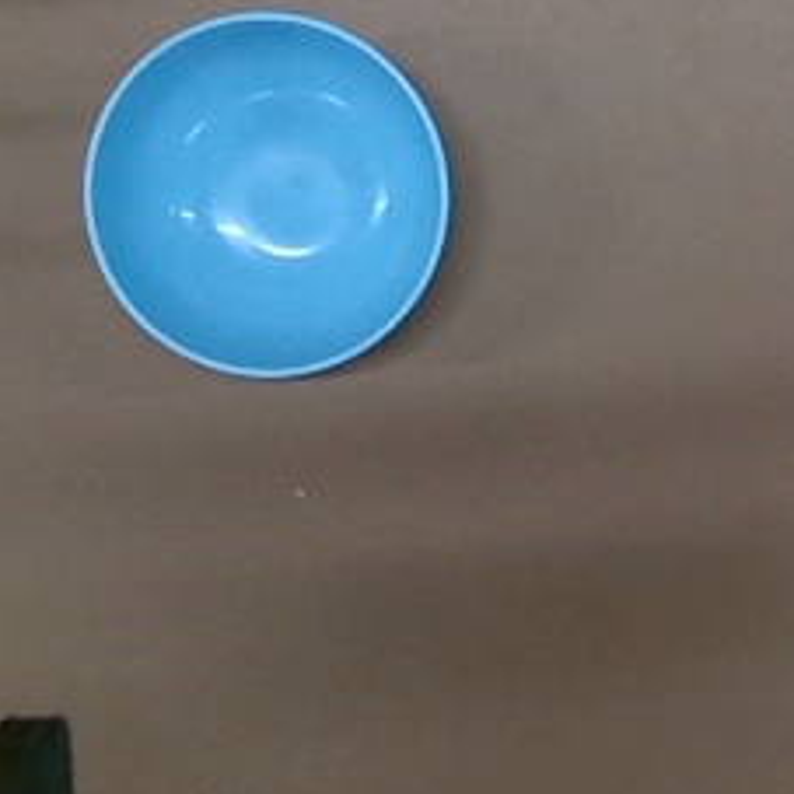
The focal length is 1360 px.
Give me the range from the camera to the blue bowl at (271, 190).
Close to 53.5cm.
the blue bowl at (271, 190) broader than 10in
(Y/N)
N
